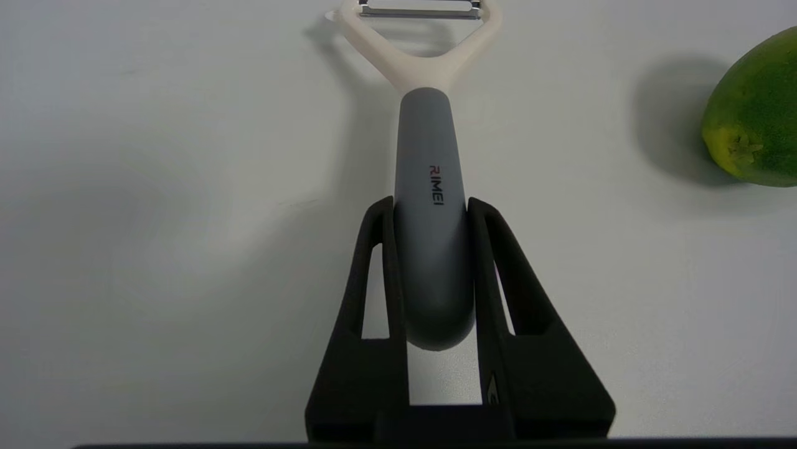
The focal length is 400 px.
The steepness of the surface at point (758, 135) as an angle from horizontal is 70°.
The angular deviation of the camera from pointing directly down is 19°.
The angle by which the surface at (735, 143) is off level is 90°.
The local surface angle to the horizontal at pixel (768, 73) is 57°.
